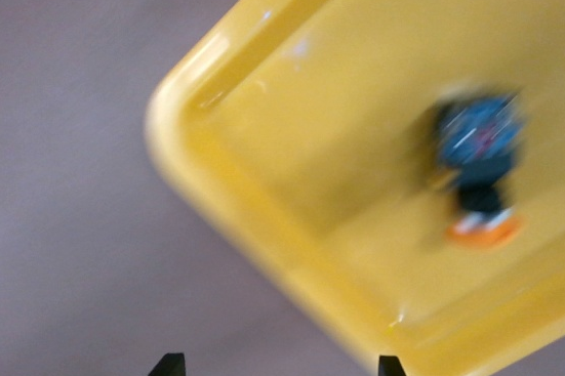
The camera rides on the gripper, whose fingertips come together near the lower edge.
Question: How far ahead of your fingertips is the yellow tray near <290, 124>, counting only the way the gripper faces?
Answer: ~64 millimetres

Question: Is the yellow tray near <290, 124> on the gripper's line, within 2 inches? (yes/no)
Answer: no

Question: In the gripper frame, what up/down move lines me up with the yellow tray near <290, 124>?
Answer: 108 millimetres up

